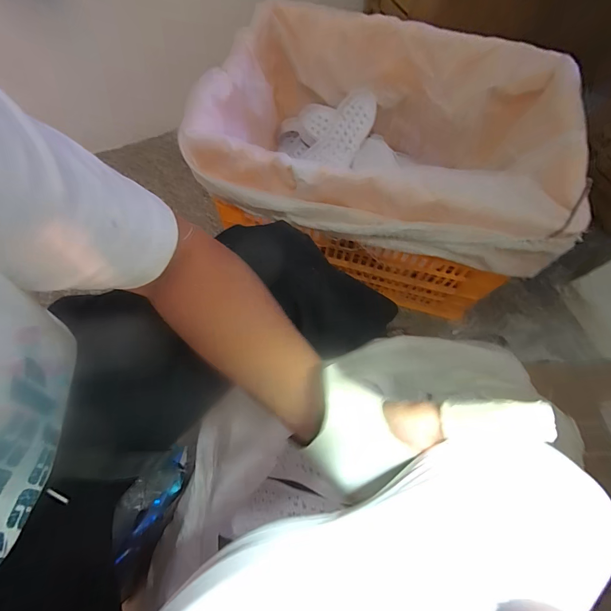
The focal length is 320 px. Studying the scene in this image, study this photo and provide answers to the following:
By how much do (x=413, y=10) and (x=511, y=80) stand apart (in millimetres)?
366

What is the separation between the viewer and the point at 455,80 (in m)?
0.73

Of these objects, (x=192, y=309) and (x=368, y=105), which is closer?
(x=192, y=309)

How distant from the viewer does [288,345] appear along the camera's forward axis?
274 mm

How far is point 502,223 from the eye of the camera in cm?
50.6

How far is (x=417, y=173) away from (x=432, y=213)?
2.77 inches

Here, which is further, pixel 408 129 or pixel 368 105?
pixel 408 129

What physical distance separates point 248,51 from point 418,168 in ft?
1.49

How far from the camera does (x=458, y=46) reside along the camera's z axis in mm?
689

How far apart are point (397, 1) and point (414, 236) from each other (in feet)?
2.74

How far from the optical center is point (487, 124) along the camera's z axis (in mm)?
778

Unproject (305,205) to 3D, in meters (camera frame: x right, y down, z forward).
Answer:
(0.000, -0.173, 0.545)

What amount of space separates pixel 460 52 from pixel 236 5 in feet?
1.59

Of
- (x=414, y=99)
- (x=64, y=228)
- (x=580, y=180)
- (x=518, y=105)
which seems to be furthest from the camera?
(x=414, y=99)

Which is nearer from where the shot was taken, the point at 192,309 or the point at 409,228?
the point at 192,309

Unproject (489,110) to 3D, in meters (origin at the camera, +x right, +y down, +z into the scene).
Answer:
(0.440, -0.468, 0.752)

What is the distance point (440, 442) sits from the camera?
21.1 cm

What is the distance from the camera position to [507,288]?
90.9cm

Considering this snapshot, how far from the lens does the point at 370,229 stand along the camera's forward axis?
0.54m

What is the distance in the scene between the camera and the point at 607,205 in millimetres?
954

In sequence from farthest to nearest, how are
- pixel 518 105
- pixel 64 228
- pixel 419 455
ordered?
pixel 518 105, pixel 419 455, pixel 64 228

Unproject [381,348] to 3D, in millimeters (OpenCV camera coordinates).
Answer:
(129, 74, 545)

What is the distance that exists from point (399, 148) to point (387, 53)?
230 mm
